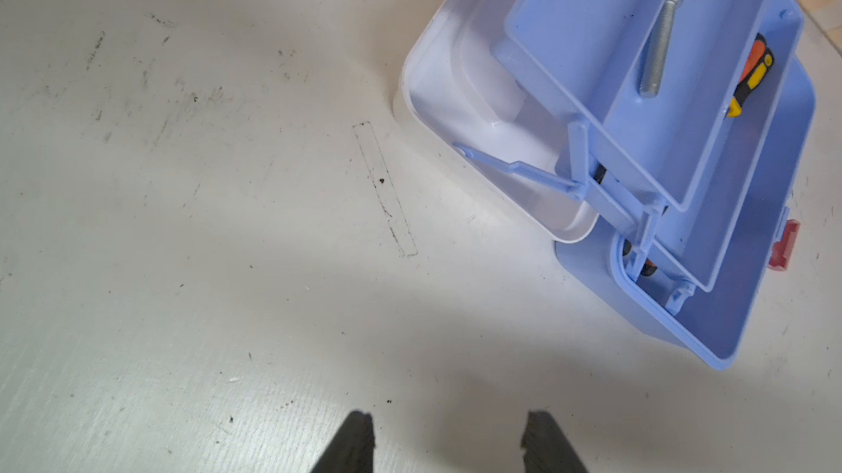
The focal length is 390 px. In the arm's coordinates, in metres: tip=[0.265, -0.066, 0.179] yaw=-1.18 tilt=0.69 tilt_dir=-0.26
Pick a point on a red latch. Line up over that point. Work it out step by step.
Red latch: at (783, 249)
Spot straight below the gripper: (324, 317)
Error right in the image ≈ 0.386 m
Error up in the image ≈ 0.034 m
Image right, in the arm's axes = (cos(yaw), sin(yaw)) = (cos(-1.18), sin(-1.18)) = (0.381, -0.925)
Image up, in the arm's axes = (-sin(yaw), cos(yaw)) = (0.925, 0.381)
Move = error right * image right + error up * image up = 0.386 * (0.381, -0.925) + 0.034 * (0.925, 0.381) = (0.179, -0.344) m
New position = tip + move = (0.265, -0.066) + (0.179, -0.344) = (0.444, -0.410) m
Distance to move = sqrt(0.179^2 + (-0.344)^2) = 0.388 m
Lined up before moving (within 0.02 m)? 0.388 >= 0.02, so no
